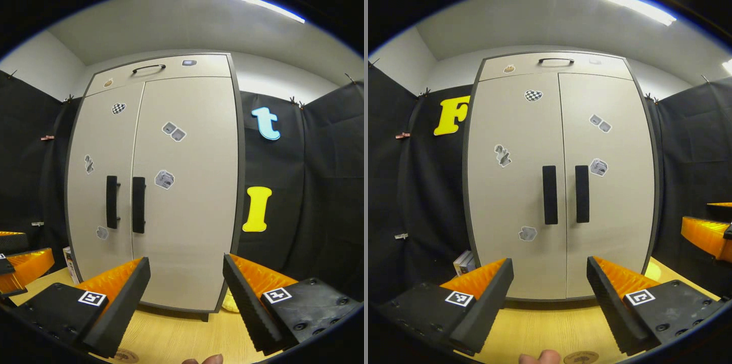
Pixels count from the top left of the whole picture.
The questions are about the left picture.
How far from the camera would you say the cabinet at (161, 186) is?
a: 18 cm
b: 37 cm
b
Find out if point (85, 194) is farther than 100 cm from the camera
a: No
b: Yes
a
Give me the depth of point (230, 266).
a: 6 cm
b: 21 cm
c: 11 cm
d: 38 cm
c
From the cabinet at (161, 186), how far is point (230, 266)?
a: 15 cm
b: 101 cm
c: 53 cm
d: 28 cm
d
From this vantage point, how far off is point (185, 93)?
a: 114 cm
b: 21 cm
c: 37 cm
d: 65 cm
c
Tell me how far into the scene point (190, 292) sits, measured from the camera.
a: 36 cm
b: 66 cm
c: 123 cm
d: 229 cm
a
